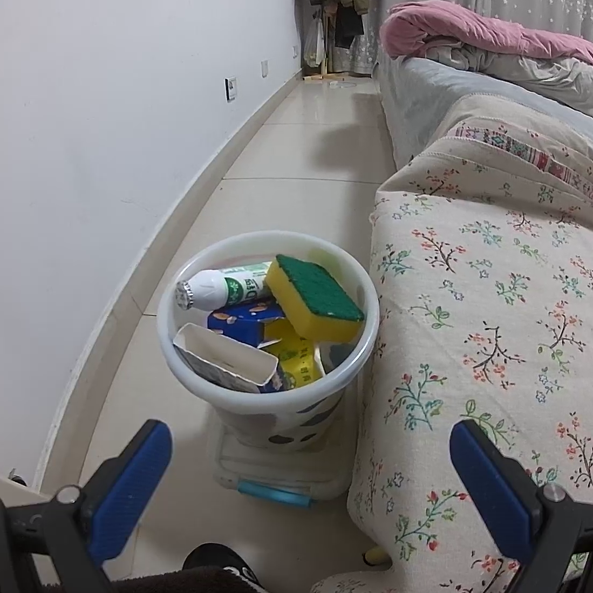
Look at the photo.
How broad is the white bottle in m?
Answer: 0.032 metres
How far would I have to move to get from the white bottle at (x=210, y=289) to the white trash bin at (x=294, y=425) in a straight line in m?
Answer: 0.143 metres
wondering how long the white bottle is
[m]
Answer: 0.083 metres
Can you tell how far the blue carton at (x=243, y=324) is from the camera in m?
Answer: 0.278 metres
